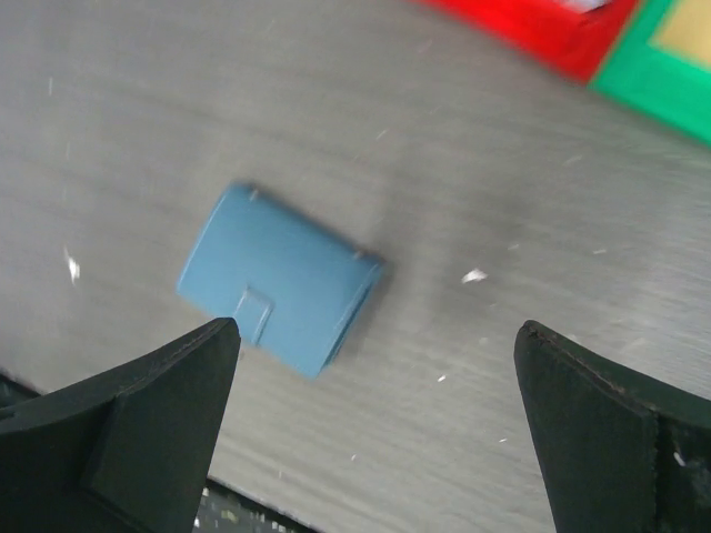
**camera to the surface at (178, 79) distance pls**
About 31.3 cm.

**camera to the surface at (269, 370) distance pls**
About 31.1 cm.

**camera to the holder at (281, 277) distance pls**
About 27.7 cm.

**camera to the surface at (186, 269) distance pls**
About 29.3 cm.

